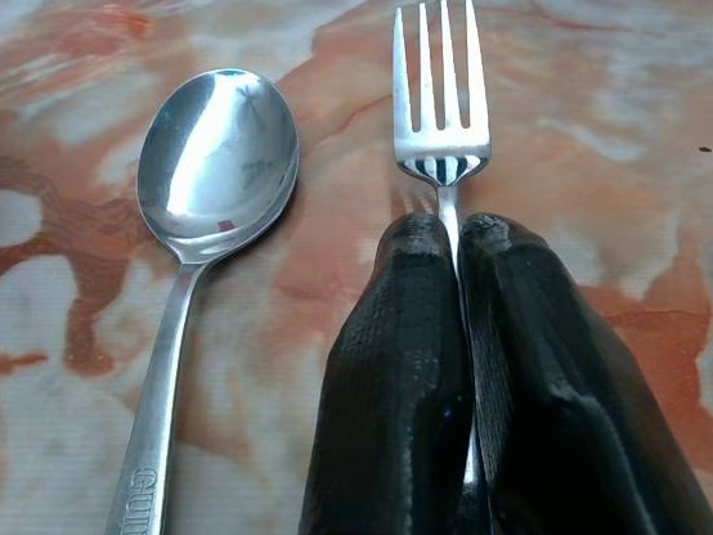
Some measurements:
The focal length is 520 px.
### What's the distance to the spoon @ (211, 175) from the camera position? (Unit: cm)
12.1 centimeters.

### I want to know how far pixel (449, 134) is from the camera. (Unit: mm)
145 millimeters.

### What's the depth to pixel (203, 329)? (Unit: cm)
11.2 centimeters.

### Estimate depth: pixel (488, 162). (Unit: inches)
5.6 inches.

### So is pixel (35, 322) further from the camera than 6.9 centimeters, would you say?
Yes.

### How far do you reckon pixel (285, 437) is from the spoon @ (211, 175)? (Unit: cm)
6.2 centimeters.

